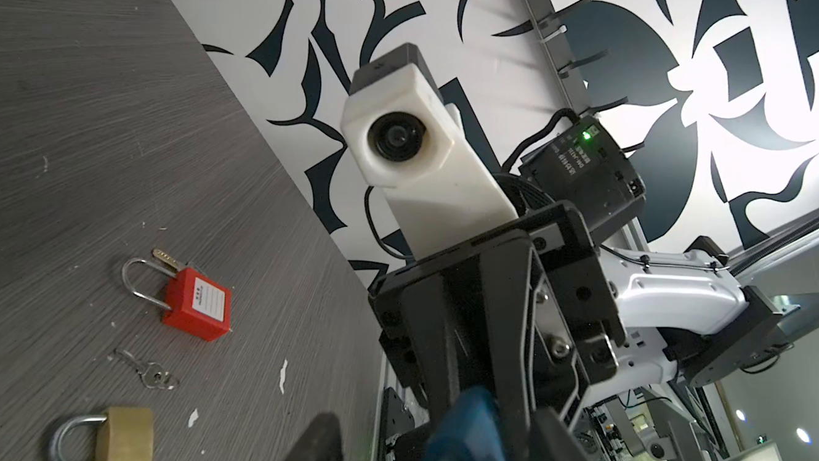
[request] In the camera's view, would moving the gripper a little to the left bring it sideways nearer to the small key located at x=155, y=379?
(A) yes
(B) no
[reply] (A)
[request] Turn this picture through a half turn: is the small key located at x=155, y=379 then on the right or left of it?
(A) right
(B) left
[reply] (A)
